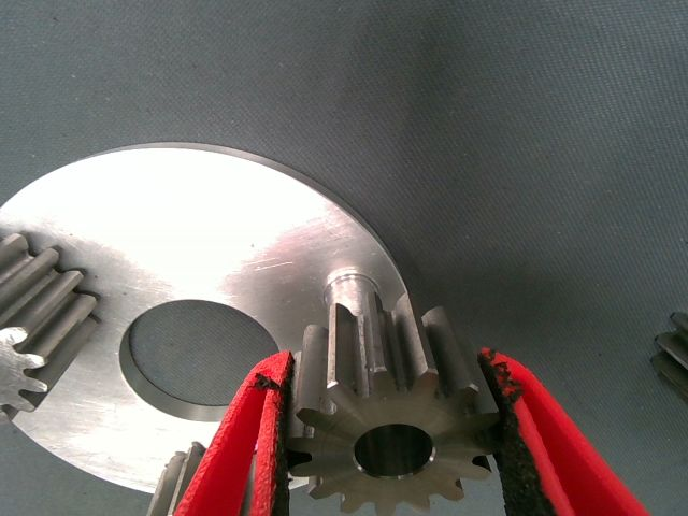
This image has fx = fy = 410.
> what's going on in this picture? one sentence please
a gripper with red fingers is holding a metal gear close to a peg on a round, shiny metal plate, with other gears nearby on a dark grey surface.
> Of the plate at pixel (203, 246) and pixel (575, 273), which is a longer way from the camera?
pixel (575, 273)
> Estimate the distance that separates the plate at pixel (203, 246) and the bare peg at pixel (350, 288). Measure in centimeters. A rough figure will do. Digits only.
4
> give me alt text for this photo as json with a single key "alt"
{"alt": "red gripper fingers holding a metal gear over a round silver plate with a hole in it"}
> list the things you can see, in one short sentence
there are several metal gears, a round metal plate with a hole, a peg, two red gripper fingers and a dark grey textured surface.
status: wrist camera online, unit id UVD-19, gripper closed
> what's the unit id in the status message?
UVD-19
